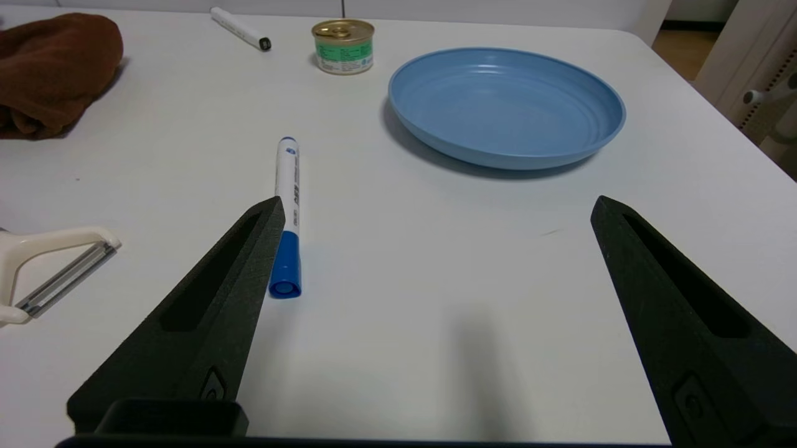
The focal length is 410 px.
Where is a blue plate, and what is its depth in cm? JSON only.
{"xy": [507, 112], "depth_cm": 37.5}
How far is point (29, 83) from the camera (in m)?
0.31
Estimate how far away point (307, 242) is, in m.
0.26
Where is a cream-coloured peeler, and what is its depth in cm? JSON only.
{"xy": [56, 242], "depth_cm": 24.2}
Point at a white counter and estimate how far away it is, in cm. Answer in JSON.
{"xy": [399, 368], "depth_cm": 19.8}
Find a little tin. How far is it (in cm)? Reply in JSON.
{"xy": [344, 49], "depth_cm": 41.2}
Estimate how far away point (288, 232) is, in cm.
24.4
